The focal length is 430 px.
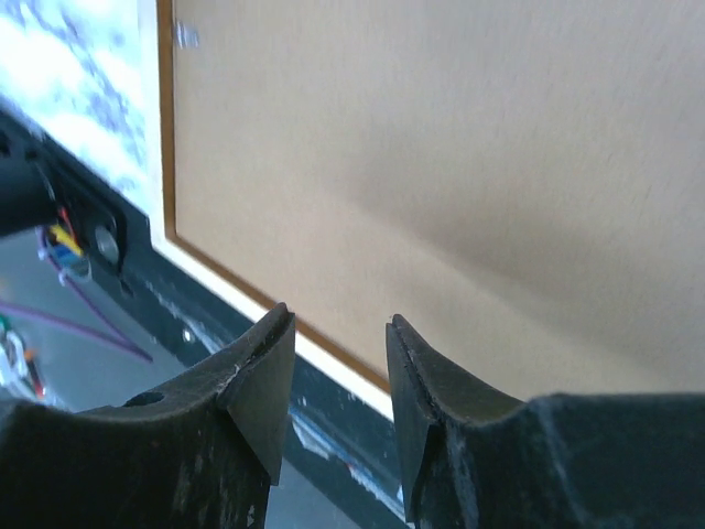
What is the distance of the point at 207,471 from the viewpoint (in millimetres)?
67

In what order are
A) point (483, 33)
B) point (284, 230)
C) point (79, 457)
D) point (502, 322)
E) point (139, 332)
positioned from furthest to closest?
point (139, 332) → point (284, 230) → point (502, 322) → point (483, 33) → point (79, 457)

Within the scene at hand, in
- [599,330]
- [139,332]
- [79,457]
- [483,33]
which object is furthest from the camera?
[139,332]

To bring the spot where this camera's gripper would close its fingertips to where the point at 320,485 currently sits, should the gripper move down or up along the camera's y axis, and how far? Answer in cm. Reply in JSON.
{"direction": "down", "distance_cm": 15.0}

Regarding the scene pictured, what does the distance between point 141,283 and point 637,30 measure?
0.360 m

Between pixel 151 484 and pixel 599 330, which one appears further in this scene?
pixel 599 330

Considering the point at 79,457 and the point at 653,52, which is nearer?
the point at 79,457

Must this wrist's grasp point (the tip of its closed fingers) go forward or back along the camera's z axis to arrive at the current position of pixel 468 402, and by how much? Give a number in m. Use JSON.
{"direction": "back", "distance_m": 0.077}

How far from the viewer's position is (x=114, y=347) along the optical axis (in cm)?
45.7

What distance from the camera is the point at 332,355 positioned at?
0.243 meters

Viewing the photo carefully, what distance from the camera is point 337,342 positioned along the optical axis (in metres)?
0.255

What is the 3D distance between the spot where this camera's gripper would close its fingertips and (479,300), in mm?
74

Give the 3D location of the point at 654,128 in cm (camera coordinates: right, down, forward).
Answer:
(9.2, -4.3, 13.2)

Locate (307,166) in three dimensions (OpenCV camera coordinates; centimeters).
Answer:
(-2.4, -5.0, 21.4)

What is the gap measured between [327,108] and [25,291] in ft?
1.816

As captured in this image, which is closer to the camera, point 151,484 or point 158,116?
point 151,484

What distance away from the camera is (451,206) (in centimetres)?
18.0

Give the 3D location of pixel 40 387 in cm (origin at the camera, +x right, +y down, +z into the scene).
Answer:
(-53.6, 20.3, 72.3)

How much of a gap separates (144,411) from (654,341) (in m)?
0.169

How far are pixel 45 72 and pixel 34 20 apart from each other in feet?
0.111

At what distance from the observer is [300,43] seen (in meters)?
0.187

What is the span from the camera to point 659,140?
0.434ft

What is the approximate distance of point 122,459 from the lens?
4.9cm

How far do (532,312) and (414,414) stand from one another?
11.8 centimetres

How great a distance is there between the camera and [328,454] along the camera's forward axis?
0.308 m

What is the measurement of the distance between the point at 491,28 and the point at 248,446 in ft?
0.481

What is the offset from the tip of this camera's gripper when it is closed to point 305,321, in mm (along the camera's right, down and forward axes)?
(-24, 13, 111)
